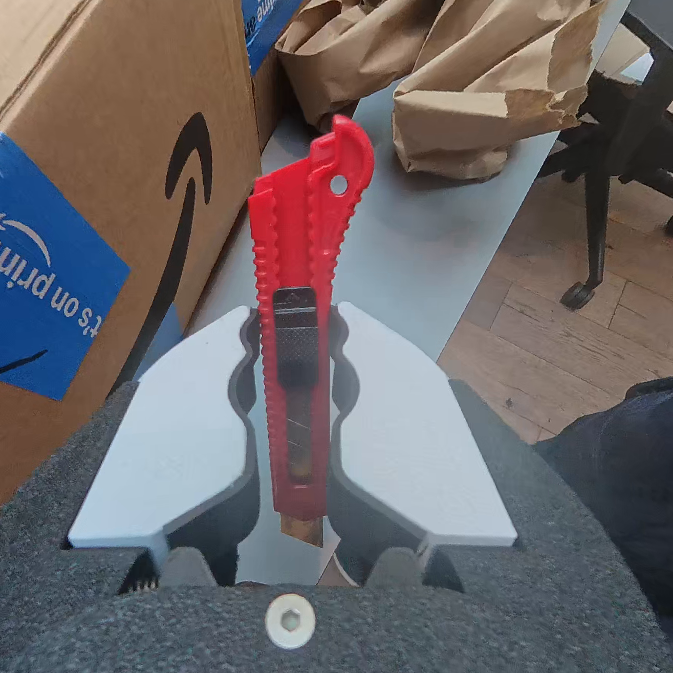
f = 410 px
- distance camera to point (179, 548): 0.058 m
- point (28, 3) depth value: 0.138 m
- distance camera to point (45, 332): 0.154 m
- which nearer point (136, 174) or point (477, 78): point (136, 174)
